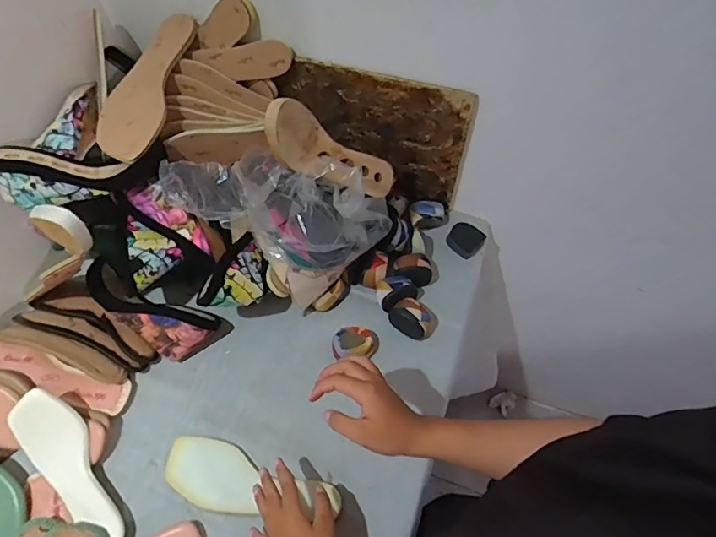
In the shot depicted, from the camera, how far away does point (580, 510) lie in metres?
0.279

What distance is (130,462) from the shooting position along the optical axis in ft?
2.177

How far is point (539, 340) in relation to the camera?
1168mm

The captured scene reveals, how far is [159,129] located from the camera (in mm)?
671

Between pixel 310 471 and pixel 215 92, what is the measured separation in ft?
1.906

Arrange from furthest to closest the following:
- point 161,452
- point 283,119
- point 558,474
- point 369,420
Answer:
point 161,452 → point 283,119 → point 369,420 → point 558,474

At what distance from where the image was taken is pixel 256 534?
22.52 inches

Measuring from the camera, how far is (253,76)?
732 mm

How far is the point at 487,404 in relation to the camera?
145.9cm

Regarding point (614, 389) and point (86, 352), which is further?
point (614, 389)

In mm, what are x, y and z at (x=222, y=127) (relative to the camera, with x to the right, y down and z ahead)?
(-205, -214, 715)

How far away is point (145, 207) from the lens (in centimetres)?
68.6

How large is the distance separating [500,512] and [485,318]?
31.85 inches

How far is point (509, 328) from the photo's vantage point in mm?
1140

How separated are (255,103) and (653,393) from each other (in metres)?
1.093

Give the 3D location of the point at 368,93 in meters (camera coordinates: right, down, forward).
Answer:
(0.016, -0.265, 0.715)

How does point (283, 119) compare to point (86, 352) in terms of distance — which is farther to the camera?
point (86, 352)

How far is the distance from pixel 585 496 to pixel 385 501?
1.273 feet

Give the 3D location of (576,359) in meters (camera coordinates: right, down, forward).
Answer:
(0.540, 0.225, 1.170)

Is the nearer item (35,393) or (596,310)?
(35,393)

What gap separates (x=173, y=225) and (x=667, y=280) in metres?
0.872

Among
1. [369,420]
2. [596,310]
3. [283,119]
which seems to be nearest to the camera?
[369,420]

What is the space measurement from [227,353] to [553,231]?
2.012 ft
